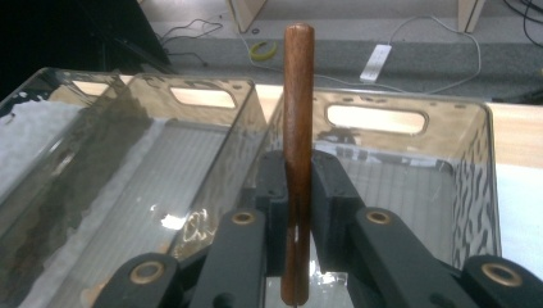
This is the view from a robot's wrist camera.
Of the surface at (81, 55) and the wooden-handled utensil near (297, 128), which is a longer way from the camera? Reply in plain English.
That would be the surface at (81, 55).
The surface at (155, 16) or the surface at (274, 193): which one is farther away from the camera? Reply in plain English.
That's the surface at (155, 16).
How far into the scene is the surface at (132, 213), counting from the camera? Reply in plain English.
That's 29.8 centimeters.
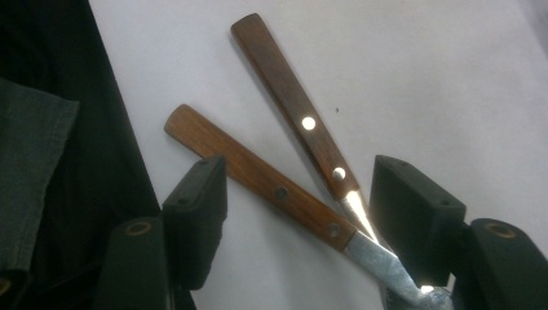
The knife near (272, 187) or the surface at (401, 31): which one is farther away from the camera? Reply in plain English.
That's the surface at (401, 31).
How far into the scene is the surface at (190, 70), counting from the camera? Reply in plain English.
That's 14.0 centimeters.
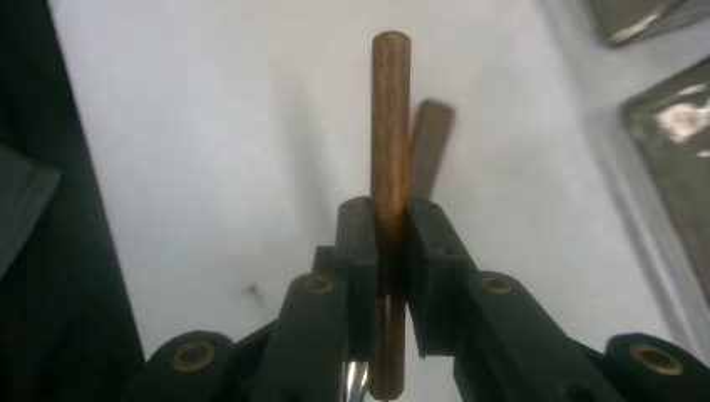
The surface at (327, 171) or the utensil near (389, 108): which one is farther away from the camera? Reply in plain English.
That's the surface at (327, 171).
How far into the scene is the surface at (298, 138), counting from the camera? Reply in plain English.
That's 16.2 centimeters.
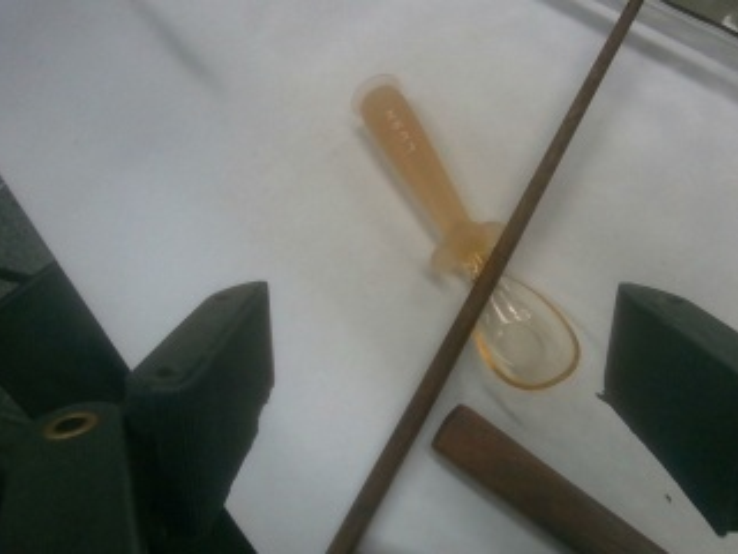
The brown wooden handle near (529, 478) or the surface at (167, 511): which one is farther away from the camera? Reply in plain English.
That's the brown wooden handle near (529, 478).
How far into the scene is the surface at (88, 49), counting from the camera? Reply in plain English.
That's 25.5 centimeters.
